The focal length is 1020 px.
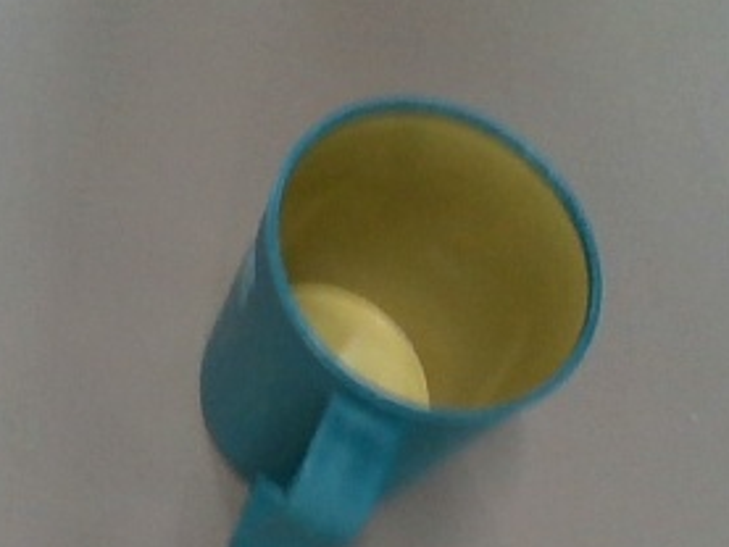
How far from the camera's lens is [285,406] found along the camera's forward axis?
24.1 cm

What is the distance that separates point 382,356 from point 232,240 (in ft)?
0.204

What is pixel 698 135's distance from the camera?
1.387 ft

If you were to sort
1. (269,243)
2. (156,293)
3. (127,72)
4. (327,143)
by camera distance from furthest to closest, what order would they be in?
(127,72)
(156,293)
(327,143)
(269,243)

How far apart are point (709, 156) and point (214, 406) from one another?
238 millimetres

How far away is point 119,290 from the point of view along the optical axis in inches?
12.09

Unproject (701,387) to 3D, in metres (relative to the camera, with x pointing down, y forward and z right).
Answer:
(0.040, 0.363, 0.116)

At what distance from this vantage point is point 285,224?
0.273m

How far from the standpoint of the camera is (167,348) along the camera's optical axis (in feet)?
0.994

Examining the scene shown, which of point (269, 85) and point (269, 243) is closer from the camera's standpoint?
point (269, 243)

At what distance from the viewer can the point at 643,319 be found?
369 mm

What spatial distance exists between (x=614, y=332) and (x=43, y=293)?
0.633 ft

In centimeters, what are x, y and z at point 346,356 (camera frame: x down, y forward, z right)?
(2.5, 30.8, -0.6)

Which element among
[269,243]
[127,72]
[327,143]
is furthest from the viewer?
[127,72]

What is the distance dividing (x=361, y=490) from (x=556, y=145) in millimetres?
207

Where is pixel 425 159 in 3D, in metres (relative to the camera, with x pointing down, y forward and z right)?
(-0.028, 0.267, 0.015)

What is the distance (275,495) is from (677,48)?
288 mm

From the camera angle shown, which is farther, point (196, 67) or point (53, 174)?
point (196, 67)

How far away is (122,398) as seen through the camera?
0.291 meters

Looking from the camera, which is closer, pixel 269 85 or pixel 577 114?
pixel 269 85

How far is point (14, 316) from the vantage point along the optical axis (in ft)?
0.956

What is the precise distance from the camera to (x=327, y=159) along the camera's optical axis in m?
0.255

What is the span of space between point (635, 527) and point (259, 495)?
13.8 cm
